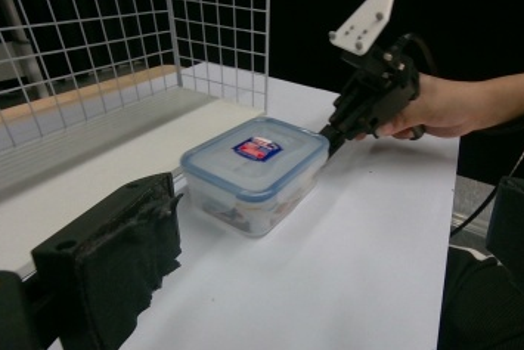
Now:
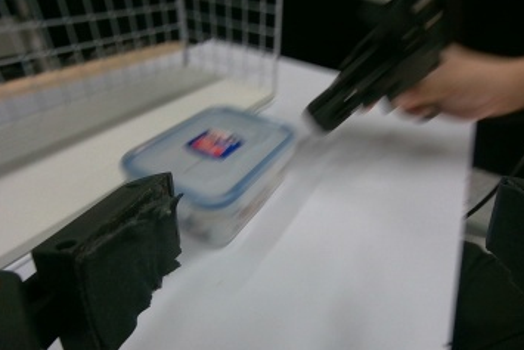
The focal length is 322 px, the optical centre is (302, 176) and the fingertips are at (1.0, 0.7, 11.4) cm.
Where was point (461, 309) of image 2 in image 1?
[448, 316]
